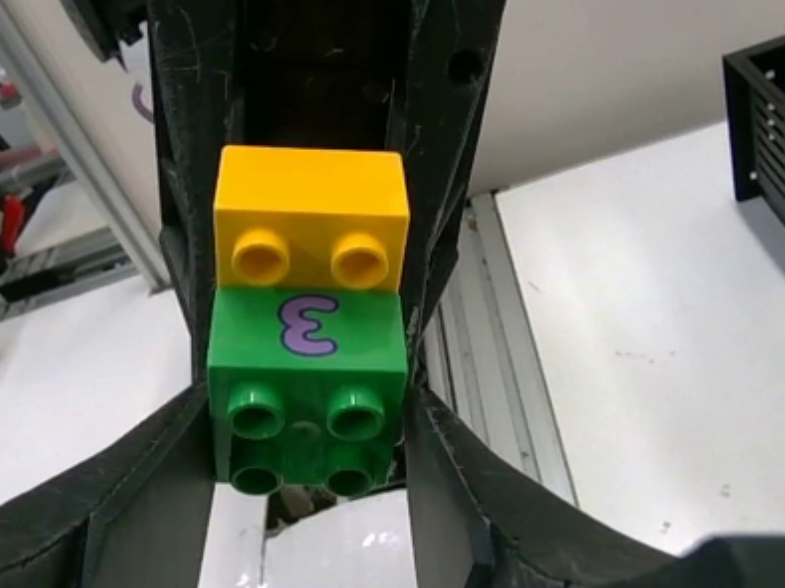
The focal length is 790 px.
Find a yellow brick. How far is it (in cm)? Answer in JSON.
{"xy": [307, 218], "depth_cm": 12.4}
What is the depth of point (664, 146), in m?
0.729
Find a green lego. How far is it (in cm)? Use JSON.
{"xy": [307, 363], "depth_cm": 12.4}
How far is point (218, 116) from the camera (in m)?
0.169
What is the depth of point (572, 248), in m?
0.669
